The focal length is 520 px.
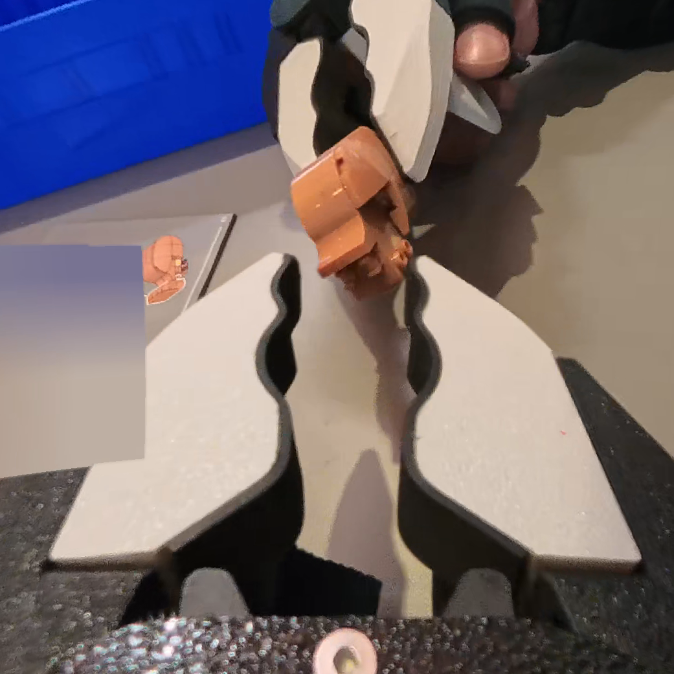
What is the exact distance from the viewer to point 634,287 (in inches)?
8.16

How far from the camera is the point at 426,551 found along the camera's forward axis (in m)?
0.075

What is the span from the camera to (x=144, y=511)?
69 mm

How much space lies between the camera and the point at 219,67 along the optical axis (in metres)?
0.309

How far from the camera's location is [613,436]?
3.04 inches

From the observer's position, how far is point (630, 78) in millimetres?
283

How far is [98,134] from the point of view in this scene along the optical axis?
331 millimetres
